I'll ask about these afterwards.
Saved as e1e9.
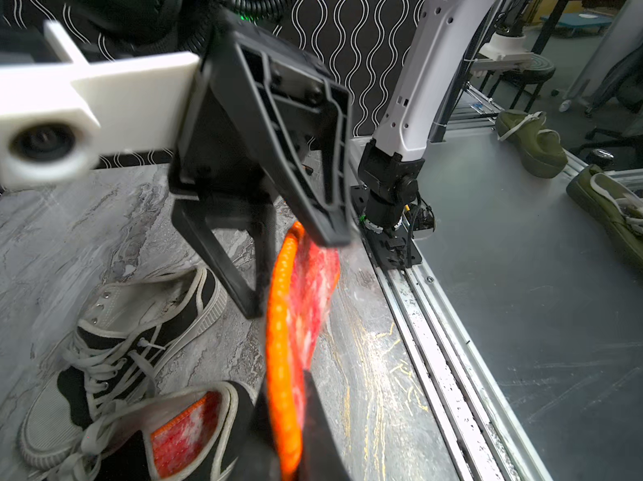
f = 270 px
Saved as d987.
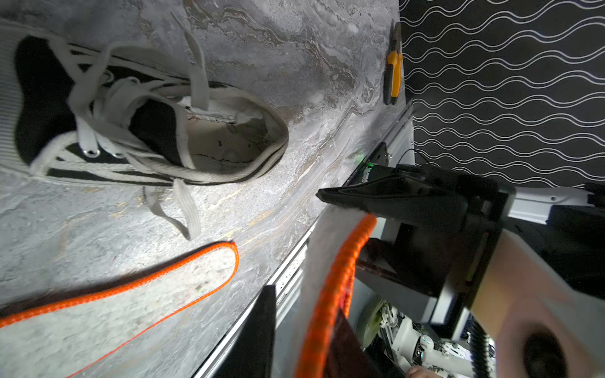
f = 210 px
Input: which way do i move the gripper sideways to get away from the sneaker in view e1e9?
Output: Right
